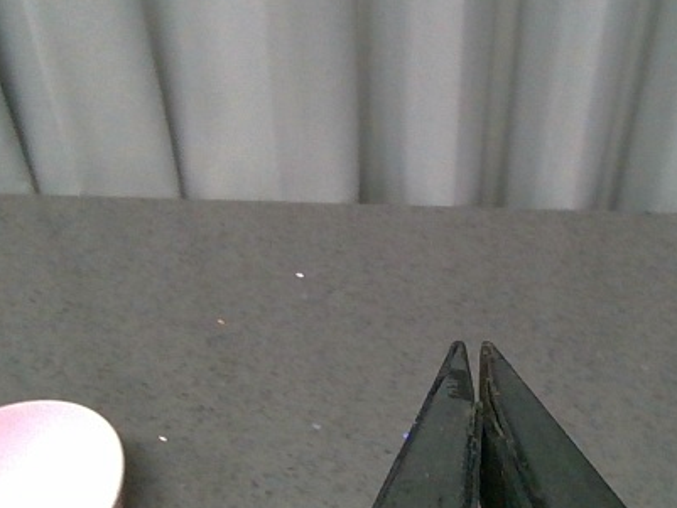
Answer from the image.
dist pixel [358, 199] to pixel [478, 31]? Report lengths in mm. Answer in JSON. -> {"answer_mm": 211}
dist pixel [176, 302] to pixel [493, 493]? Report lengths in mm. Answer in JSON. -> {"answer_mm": 494}
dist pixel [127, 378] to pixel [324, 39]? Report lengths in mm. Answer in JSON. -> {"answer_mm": 314}
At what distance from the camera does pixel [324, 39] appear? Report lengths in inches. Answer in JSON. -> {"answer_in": 22.6}
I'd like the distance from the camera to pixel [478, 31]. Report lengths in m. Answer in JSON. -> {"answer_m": 0.565}
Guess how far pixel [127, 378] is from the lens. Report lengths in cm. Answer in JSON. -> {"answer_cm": 49.1}
